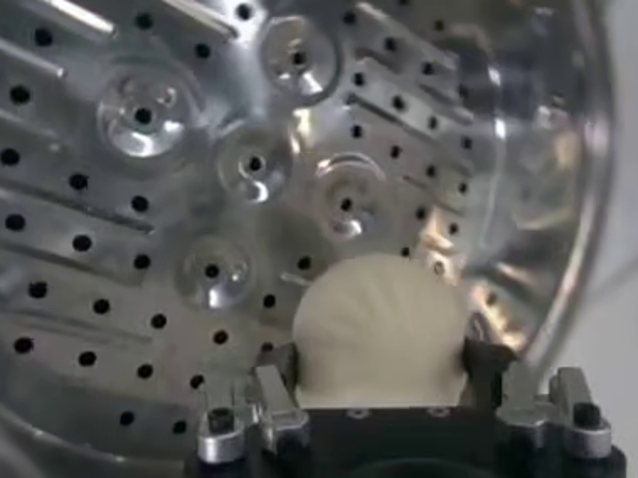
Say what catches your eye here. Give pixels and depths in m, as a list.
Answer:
- perforated tray (179, 162): 0.241 m

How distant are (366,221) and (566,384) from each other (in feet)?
0.448

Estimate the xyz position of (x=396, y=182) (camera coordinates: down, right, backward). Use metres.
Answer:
(-0.029, 0.041, -0.287)

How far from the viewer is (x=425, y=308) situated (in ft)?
0.763

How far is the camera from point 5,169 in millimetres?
216

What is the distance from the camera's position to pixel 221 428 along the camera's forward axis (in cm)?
14.9

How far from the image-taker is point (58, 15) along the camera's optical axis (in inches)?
8.30

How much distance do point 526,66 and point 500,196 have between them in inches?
2.71

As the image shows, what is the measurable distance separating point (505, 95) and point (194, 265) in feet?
0.605

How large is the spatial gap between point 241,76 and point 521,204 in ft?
0.518

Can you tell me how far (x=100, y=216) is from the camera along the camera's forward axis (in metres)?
0.233

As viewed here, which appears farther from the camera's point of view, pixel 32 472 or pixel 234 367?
pixel 234 367

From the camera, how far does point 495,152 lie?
0.303m

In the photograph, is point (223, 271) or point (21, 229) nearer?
point (21, 229)

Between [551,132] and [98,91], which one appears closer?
[98,91]

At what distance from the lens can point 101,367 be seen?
24.5 cm

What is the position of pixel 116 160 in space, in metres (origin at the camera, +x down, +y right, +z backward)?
(-0.032, -0.082, -0.231)

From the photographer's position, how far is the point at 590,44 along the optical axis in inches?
9.18
